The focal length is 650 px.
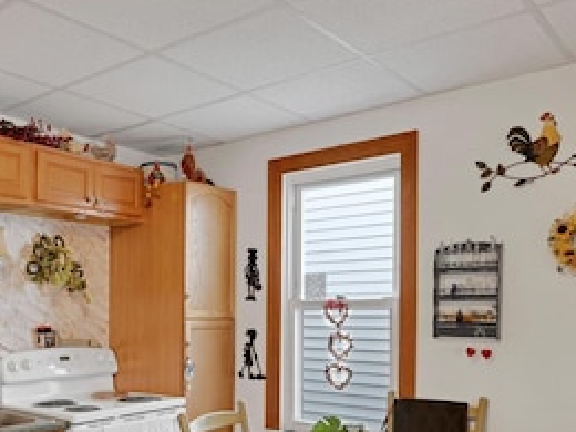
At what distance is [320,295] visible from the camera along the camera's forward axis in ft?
13.1

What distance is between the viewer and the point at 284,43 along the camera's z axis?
111 inches

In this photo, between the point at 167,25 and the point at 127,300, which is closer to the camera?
the point at 167,25

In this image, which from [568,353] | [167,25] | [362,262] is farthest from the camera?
[362,262]

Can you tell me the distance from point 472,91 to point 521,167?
46 cm

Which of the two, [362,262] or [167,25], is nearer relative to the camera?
[167,25]

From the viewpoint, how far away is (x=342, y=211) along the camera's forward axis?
157 inches

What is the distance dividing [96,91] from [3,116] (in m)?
0.72

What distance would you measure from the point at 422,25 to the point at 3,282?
2472mm

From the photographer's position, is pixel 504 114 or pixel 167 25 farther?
pixel 504 114

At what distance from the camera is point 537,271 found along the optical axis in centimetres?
325

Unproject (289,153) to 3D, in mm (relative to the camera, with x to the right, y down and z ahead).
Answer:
(-24, -357, 4116)

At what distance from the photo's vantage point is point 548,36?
2955 millimetres

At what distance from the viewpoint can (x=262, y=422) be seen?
156 inches

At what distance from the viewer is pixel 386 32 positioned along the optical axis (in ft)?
9.18

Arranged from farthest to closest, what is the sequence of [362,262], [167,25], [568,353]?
1. [362,262]
2. [568,353]
3. [167,25]

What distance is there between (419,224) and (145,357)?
70.1 inches

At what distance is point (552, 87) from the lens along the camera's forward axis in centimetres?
333

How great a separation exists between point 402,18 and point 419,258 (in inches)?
52.4

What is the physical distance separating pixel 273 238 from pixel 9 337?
1.70 meters

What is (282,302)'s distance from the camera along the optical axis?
4.03 m

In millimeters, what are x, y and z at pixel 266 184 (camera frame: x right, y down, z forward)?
(-160, -175, 4175)

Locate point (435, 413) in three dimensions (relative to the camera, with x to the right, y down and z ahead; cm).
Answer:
(70, 97, 321)
